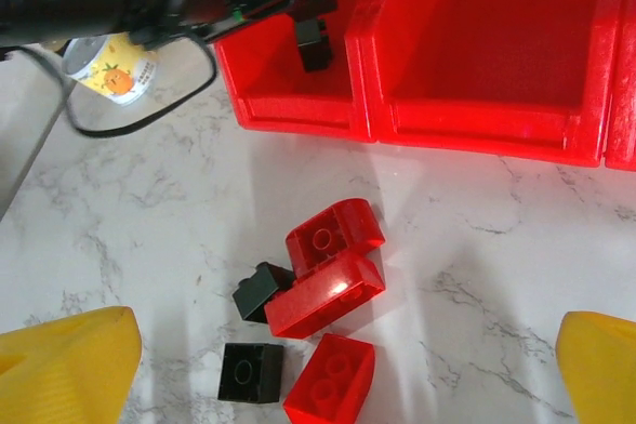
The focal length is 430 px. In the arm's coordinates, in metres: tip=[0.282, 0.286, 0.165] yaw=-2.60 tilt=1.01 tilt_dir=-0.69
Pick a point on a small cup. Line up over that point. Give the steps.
Small cup: at (108, 66)
Where the gripper would land: (494, 367)
Offset right in the image ≈ -0.330 m
Offset up in the image ≈ 0.285 m
Image right, in the arm's axes = (cos(yaw), sin(yaw)) = (cos(-2.60), sin(-2.60)) = (-0.857, -0.516)
Image up, in the arm's axes = (-sin(yaw), cos(yaw)) = (0.516, -0.857)
Move = offset right × image right + offset up × image up = -0.330 × (-0.857, -0.516) + 0.285 × (0.516, -0.857) = (0.430, -0.074) m
Goal = tip + move = (0.282, 0.286) + (0.430, -0.074) = (0.712, 0.212) m
Length of the move = √(0.430² + (-0.074)²) = 0.436 m
Lined up already (within 0.02 m)? 0.436 ≥ 0.02, so no
